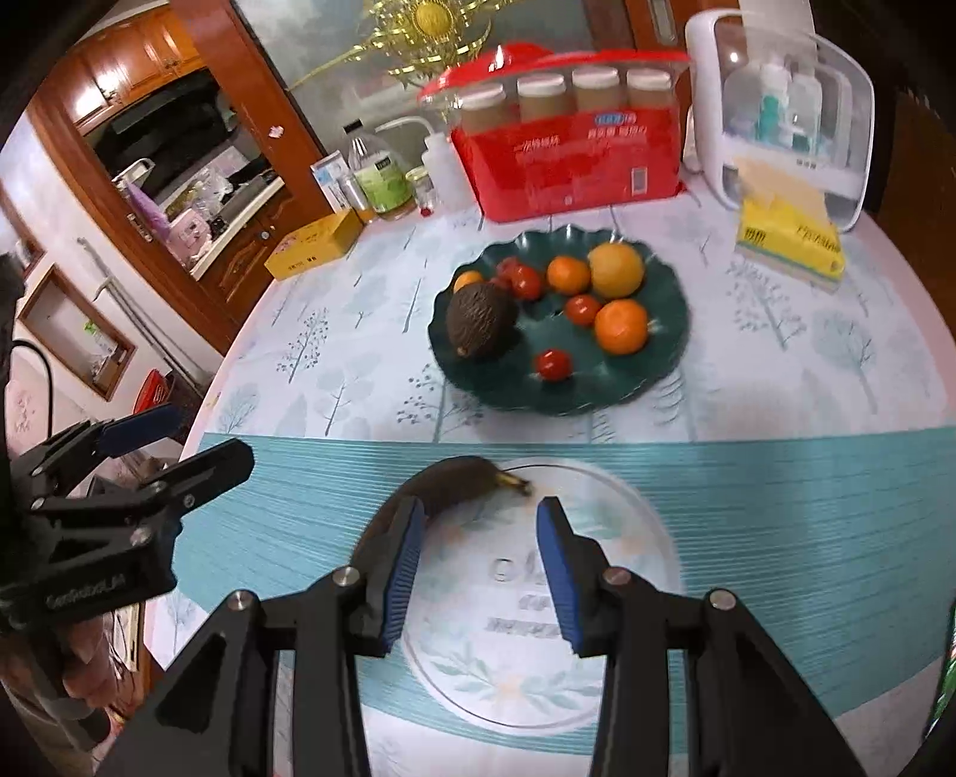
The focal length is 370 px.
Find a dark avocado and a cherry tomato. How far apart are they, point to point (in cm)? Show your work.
Dark avocado: pixel (483, 311), depth ≈ 29.2 cm
Cherry tomato: pixel (552, 365), depth ≈ 27.9 cm
Gap across the image ≈ 7.1 cm
Depth gap = 29.2 − 27.9 = 1.3 cm
Distance = √(gap across the image² + depth gap²) = √(7.1² + 1.3²) = 7.2 cm
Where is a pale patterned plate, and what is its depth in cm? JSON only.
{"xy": [483, 641], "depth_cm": 21.3}
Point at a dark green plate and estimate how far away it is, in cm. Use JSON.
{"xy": [506, 384], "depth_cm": 30.4}
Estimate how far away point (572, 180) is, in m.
0.378
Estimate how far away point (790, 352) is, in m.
0.239
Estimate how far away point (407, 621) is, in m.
0.234
